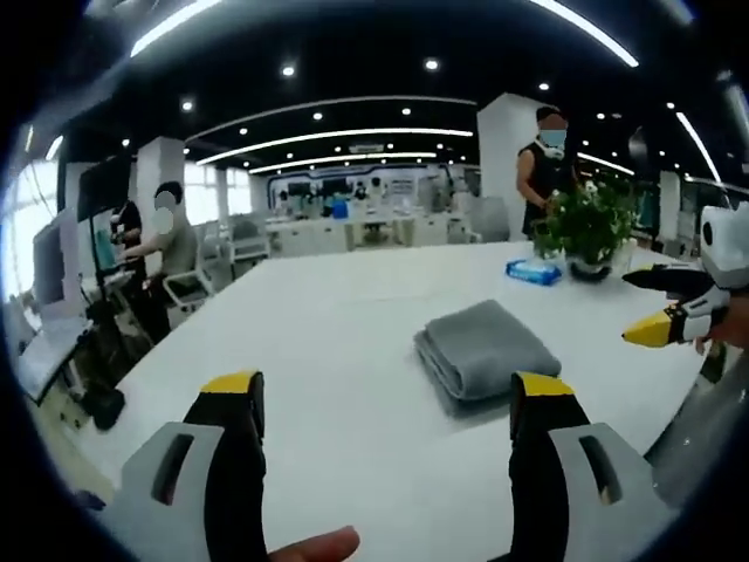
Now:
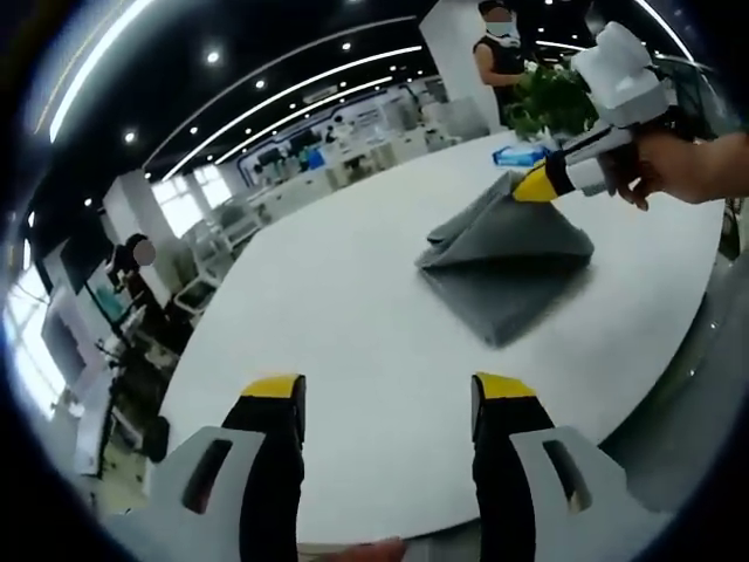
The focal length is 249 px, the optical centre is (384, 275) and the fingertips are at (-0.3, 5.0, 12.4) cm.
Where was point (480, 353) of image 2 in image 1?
[451, 431]
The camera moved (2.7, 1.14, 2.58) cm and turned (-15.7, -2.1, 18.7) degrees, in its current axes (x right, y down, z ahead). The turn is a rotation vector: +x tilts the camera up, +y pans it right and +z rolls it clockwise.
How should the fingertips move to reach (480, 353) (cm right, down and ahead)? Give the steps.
Match in image 1: (451, 431)
Lens distortion: too large to triangulate
Depth by eye ≈ 22.2 cm
Right of the camera ≈ 9.4 cm
Down from the camera ≈ 7.7 cm
Offset = (right, down, depth) − fingertips = (9.4, 7.7, 22.2) − (-0.3, 5.0, 12.4) = (9.7, 2.7, 9.8) cm
Would closing now pinch that exact spot? no
